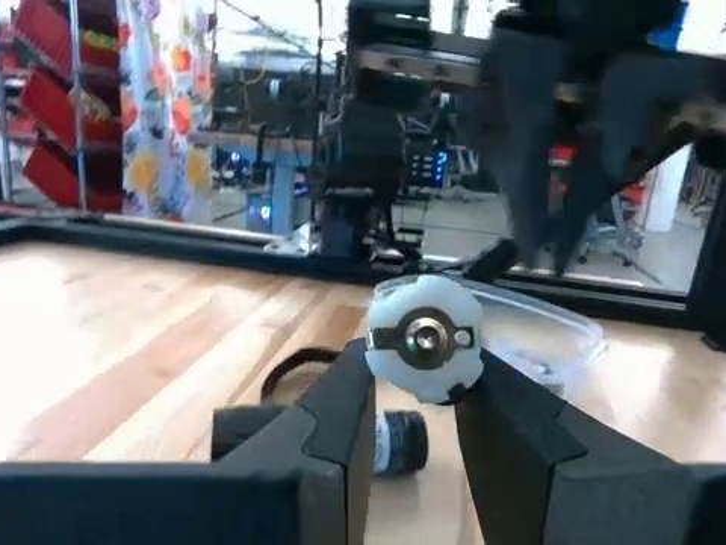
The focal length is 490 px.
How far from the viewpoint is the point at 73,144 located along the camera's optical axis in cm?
224.0

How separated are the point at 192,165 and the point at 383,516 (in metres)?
2.773

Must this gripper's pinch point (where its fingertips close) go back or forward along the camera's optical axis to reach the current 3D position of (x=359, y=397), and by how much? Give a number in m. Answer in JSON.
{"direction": "back", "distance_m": 0.033}

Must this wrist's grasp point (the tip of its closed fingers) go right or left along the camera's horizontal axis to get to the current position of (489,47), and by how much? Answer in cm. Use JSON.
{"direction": "right", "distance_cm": 3.7}

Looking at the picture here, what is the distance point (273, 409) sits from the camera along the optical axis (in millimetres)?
218

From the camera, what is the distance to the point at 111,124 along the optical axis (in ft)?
7.614

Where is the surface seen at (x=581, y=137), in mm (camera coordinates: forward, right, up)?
(182, 82, 51)

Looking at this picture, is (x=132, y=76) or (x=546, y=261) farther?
(x=132, y=76)

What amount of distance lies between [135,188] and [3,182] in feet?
3.892

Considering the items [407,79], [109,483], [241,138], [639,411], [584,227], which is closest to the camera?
[109,483]

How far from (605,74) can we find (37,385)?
32.0 cm

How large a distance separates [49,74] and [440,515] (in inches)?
105.18

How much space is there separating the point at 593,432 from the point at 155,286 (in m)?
0.442

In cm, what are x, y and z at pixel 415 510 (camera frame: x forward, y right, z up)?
(21.2, 2.3, -10.4)

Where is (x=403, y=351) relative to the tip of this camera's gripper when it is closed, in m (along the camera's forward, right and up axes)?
(-0.028, -0.006, 0.007)

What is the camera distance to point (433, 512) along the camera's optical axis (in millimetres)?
212

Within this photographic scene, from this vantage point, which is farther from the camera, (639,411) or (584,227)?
(639,411)

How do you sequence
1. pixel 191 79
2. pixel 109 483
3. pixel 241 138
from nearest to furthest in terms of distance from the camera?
pixel 109 483, pixel 241 138, pixel 191 79

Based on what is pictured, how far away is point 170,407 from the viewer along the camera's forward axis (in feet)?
0.876

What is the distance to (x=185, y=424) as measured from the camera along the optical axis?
255 millimetres

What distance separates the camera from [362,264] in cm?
51.0

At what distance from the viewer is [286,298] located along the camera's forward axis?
0.454 metres

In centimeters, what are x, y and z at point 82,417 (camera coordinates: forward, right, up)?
(25.2, -14.4, -7.4)

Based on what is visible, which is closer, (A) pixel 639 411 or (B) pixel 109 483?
(B) pixel 109 483

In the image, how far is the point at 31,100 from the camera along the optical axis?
7.469 feet

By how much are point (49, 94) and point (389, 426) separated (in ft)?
8.615

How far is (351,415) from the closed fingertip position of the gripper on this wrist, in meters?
0.042
